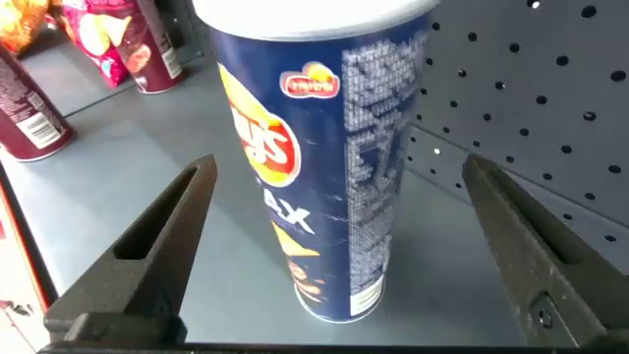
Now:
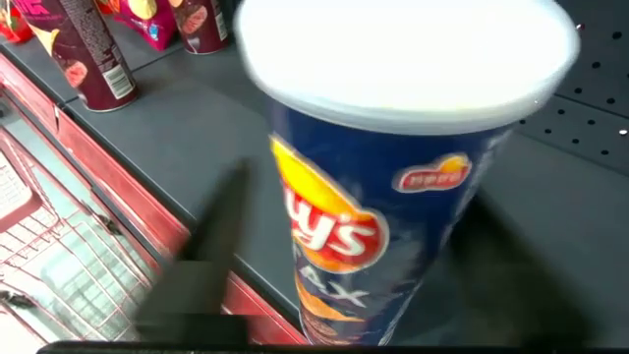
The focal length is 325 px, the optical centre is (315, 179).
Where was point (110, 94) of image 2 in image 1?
[31, 144]
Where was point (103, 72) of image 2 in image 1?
[18, 122]
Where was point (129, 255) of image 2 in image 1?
hidden
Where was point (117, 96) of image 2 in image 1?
[39, 146]
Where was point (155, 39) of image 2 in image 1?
[108, 76]
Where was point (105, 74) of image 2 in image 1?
[21, 124]
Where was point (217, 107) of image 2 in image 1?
[144, 159]
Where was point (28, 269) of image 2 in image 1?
hidden
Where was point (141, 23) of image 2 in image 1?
[93, 58]
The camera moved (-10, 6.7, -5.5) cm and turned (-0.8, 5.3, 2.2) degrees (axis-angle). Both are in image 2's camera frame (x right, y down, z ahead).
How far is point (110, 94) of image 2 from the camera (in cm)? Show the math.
In image 1: (31, 144)
Lens distortion: small
With the camera's turn undone = (31, 144) rotated by (0.8, -5.3, -2.2) degrees = (-29, 149)
Parallax in x = -29 - 110 = -139 px
Pixels from centre = -29 - 315 = -344 px
Depth = (focal length * move right - pixels from centre * move ahead) / parallax = (325 * (-10) - (-344) * (-5.5)) / (-139) = (-3250 - 1892) / (-139) = -5142 / (-139) = 37.0 cm
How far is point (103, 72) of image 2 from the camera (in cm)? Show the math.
In image 1: (18, 122)
Lens distortion: small
With the camera's turn undone = (18, 122) rotated by (0.8, -5.3, -2.2) degrees = (-46, 125)
Parallax in x = -46 - 103 = -149 px
Pixels from centre = -46 - 315 = -361 px
Depth = (focal length * move right - pixels from centre * move ahead) / parallax = (325 * (-10) - (-361) * (-5.5)) / (-149) = (-3250 - 1985.5) / (-149) = -5235.5 / (-149) = 35.1 cm
